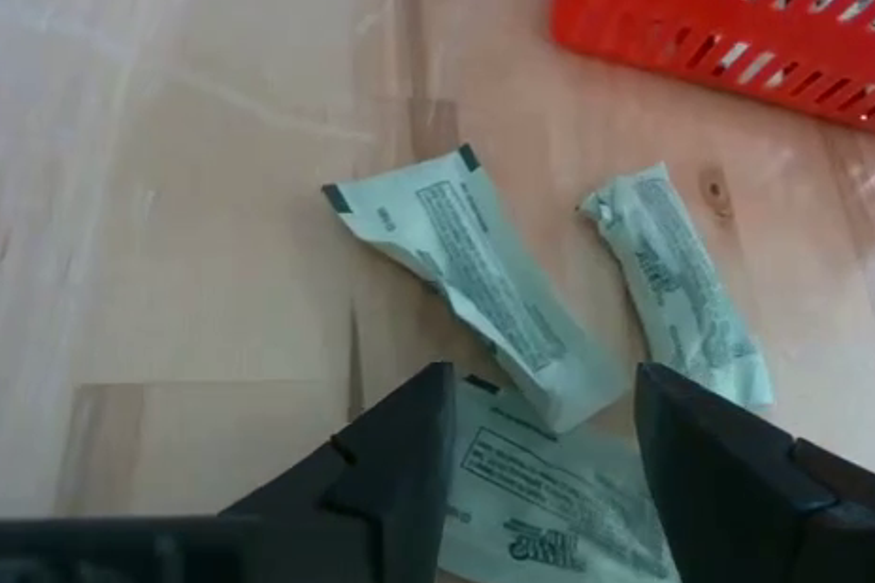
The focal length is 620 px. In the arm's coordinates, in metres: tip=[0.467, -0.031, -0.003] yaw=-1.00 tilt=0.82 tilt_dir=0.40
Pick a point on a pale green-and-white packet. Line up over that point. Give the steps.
Pale green-and-white packet: pixel (551, 538)
Where the gripper would land: (559, 396)
Offset right in the picture ≈ -0.001 m
Offset up in the picture ≈ -0.024 m
Picture right, in the arm's axes = (cos(yaw), sin(yaw)) = (cos(-1.00), sin(-1.00)) = (0.540, -0.841)
Picture up, in the arm's axes = (-sin(yaw), cos(yaw)) = (0.841, 0.540)
Move = offset right × picture right + offset up × picture up = -0.001 × (0.540, -0.841) + (-0.024) × (0.841, 0.540) = (-0.021, -0.012) m
Target = tip + move = (0.467, -0.031) + (-0.021, -0.012) = (0.446, -0.043) m
Distance to move = √((-0.021)² + (-0.012)²) = 0.024 m
Already lined up (within 0.02 m)? 0.024 ≥ 0.02, so no
